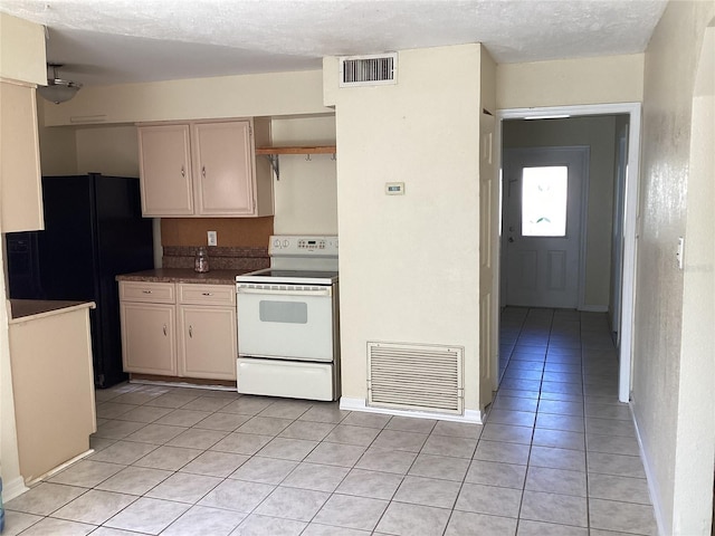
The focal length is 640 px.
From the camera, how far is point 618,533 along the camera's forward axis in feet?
8.73

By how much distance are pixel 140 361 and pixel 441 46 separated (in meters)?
3.16

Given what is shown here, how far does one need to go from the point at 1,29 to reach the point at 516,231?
6037 mm

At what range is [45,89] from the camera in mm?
3854

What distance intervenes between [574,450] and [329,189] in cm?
253

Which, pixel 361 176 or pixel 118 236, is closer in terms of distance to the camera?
pixel 361 176

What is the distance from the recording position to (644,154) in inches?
154

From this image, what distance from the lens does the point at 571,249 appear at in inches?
297

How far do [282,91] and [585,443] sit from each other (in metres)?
3.07

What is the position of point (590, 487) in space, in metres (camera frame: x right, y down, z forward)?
(1.12, 1.06, 3.09)

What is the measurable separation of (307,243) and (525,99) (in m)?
1.86

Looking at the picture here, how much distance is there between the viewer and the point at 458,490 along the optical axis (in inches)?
121

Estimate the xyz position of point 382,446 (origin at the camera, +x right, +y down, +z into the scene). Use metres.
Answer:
(0.14, 1.01, 3.65)

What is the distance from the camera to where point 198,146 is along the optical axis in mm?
4824

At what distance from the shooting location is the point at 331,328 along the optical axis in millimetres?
4316

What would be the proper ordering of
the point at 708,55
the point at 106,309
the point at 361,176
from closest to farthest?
the point at 708,55 → the point at 361,176 → the point at 106,309

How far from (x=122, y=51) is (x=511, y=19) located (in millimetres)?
2259

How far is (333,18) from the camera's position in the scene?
123 inches

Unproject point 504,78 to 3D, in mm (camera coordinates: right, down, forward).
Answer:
(986, -1271, 4305)

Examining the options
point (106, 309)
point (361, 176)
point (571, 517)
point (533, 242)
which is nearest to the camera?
point (571, 517)

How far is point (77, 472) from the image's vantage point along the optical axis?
3332 mm

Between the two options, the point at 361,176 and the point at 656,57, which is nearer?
the point at 656,57

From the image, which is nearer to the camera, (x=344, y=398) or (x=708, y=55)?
(x=708, y=55)
